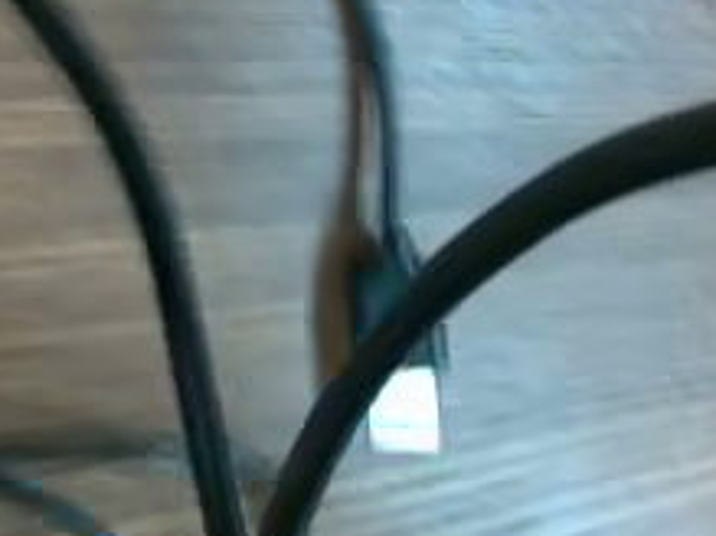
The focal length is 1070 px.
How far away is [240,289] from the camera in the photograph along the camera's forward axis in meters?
0.161

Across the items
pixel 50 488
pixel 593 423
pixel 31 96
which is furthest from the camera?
pixel 593 423

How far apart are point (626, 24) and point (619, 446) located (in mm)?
89

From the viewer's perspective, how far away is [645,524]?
24.3cm

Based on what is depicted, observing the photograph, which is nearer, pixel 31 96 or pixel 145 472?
pixel 31 96

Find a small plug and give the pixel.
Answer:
(400,419)

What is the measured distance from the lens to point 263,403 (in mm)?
171

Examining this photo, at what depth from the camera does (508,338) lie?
19.8 centimetres

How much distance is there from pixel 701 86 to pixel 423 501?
9.3 cm

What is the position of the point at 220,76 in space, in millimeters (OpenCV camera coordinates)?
(-20, -27, 148)

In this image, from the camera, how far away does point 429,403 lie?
0.189 metres

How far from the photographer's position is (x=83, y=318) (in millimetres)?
148

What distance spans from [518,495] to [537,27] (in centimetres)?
9.2

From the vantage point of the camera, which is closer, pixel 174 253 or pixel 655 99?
pixel 174 253

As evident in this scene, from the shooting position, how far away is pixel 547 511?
22.2 cm

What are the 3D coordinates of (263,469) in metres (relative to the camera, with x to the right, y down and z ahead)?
(-0.016, 0.033, 0.176)

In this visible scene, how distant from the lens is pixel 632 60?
0.192 metres
